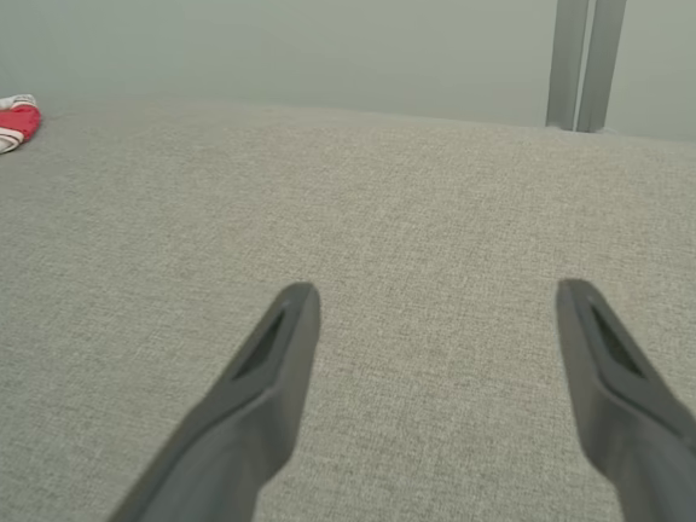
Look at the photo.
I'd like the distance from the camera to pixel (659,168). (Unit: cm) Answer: 38.1 cm
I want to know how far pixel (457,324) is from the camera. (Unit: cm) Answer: 27.0 cm
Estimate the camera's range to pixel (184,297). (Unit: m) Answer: 0.307 m
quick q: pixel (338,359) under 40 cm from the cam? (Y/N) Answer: Y
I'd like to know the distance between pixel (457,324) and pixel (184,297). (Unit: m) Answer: 0.136 m
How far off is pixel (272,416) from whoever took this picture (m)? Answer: 0.086 m
